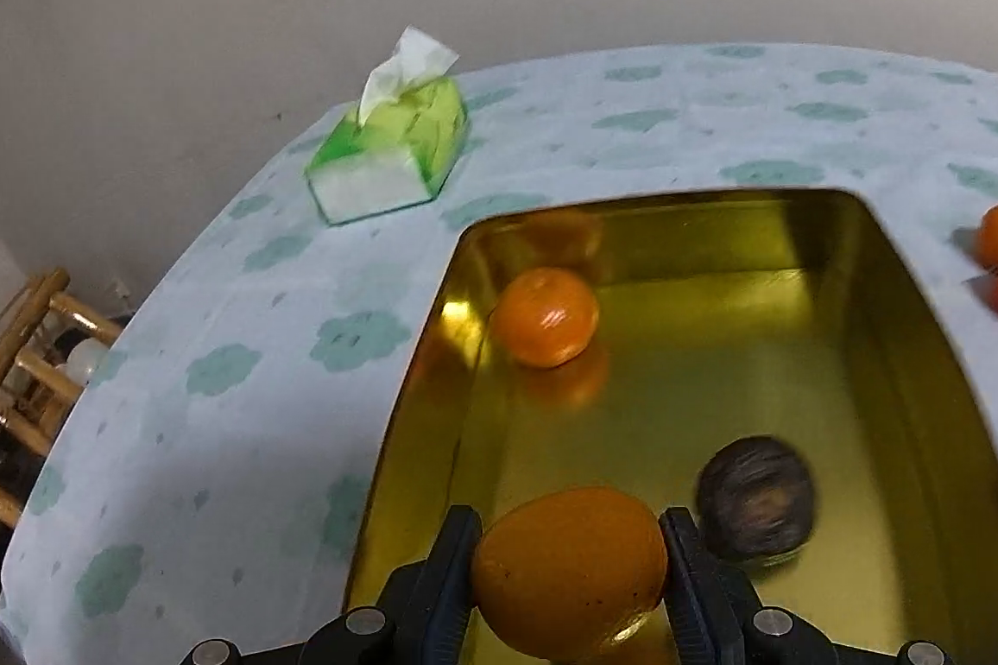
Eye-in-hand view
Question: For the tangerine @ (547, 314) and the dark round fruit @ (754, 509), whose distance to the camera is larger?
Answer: the tangerine

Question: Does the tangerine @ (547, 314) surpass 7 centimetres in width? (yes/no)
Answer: no

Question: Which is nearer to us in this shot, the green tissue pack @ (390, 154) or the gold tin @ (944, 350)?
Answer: the gold tin

